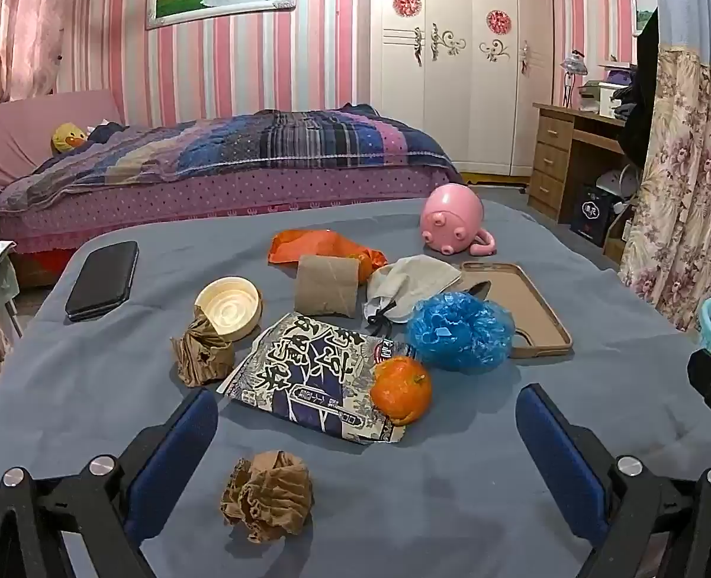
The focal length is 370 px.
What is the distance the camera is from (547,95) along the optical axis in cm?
246.0

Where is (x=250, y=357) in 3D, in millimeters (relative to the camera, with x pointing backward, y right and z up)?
(-249, -75, -49)

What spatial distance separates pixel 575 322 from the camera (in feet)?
1.025

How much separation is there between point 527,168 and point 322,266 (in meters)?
3.031

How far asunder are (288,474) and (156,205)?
130.5cm

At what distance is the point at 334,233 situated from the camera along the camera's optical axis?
435mm

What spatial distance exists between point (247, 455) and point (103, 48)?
3.745 metres

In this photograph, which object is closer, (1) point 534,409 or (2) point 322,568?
(1) point 534,409

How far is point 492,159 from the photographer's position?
270.0 cm

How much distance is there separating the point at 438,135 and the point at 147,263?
259.0cm

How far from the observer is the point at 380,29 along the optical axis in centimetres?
211.0

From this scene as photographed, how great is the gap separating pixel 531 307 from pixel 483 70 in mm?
2741

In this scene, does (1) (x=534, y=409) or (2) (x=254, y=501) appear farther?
(2) (x=254, y=501)

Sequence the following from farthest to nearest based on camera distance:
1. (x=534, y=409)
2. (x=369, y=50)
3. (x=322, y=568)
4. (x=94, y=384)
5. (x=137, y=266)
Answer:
(x=369, y=50) > (x=137, y=266) > (x=94, y=384) > (x=322, y=568) > (x=534, y=409)

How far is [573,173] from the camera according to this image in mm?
1882

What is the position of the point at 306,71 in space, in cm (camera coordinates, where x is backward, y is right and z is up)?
(-271.1, -42.8, 184.6)

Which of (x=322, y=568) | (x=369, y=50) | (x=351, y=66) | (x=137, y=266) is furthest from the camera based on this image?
(x=351, y=66)

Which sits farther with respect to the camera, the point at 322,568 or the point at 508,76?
the point at 508,76

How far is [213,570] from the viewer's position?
13.4cm

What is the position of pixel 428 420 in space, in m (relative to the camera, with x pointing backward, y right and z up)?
(-0.226, 0.048, -0.086)

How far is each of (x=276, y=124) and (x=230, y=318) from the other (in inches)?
56.41

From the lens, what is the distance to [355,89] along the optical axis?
2.850m

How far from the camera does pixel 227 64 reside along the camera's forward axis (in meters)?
2.557
